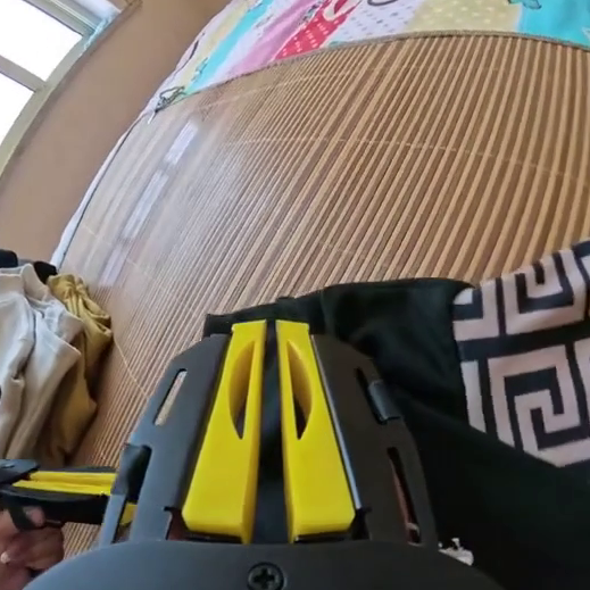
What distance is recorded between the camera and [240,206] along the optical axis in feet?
1.018

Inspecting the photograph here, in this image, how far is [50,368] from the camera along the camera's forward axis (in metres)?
0.304

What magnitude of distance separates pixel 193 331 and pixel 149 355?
2.94 inches

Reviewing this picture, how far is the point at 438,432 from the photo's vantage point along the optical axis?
13.2cm

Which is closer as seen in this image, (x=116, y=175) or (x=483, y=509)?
(x=483, y=509)

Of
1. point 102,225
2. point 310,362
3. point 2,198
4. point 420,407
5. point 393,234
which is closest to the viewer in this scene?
point 310,362

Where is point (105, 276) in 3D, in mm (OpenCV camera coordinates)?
(-314, -38, 472)

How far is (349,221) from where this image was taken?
228mm

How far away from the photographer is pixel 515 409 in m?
0.120

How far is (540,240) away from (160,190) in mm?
478

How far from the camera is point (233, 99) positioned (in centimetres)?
43.7

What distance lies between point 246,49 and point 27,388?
0.675m

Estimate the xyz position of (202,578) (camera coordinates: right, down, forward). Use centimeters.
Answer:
(-1.4, 4.6, 3.7)

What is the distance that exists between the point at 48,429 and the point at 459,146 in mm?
522

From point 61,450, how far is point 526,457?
47.7 cm

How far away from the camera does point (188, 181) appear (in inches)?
16.00

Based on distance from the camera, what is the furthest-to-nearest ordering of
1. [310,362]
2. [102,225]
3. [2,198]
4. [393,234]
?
[2,198] → [102,225] → [393,234] → [310,362]

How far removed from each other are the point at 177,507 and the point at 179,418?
24 mm

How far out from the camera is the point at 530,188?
162mm

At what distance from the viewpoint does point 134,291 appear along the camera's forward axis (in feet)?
1.259

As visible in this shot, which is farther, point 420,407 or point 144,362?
point 144,362

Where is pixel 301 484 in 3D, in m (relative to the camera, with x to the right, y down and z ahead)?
(0.002, 0.041, 0.062)
